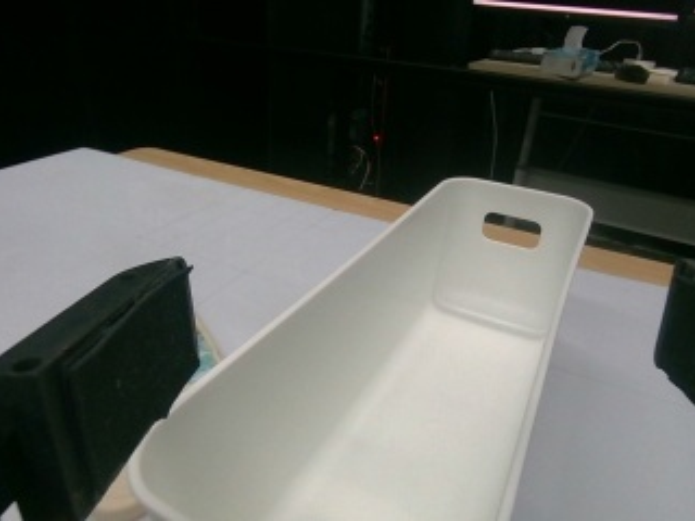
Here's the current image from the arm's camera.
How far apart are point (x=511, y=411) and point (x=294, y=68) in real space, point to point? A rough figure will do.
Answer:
about 59 inches
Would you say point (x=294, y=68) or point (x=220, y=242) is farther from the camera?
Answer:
point (x=294, y=68)
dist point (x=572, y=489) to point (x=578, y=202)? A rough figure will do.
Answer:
about 7 inches
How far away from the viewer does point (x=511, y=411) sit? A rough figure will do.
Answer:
about 10 inches
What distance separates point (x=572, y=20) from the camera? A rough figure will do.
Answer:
about 58 inches
